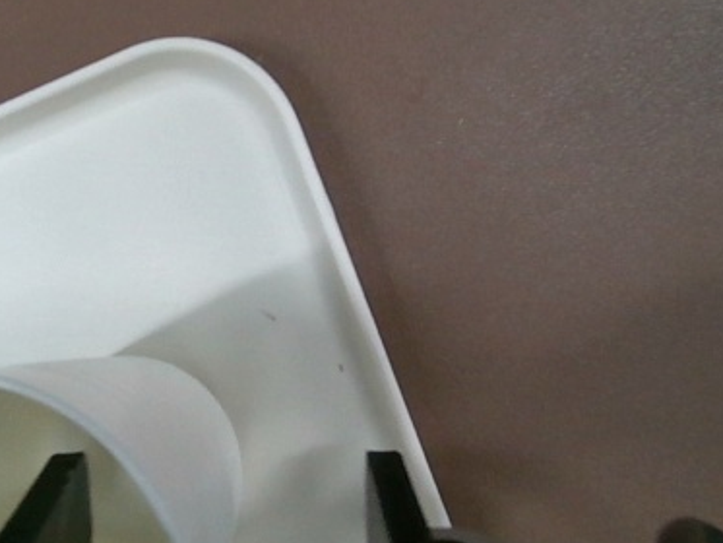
Q1. What's the range from the camera to the cup near 157,427? (in mm) Roughly is fine.
A1. 144

Q2. What's the distance from my viewpoint to the spot at 72,487? (in mm) Roughly is fine.
A2. 144

Q3. If I drew a straight line from the spot at 14,396 to the cup near 157,427, how long would it be? (in mm) Roughly is fine.
A3. 63

Q4. How far away from the viewer does the spot at 14,396 sit? (in mm) Roughly is fine.
A4. 185

Q5. Which would the camera see as farther away: the spot at 41,264 or the spot at 45,526?
A5. spot at 41,264

Q6. Please verify whether the lens is less than 290 millimeters from the spot at 628,103. (yes/no)
A6. yes

Q7. So how far is the spot at 628,103 from the spot at 30,30? (in mm) Roughly is fine.
A7. 159

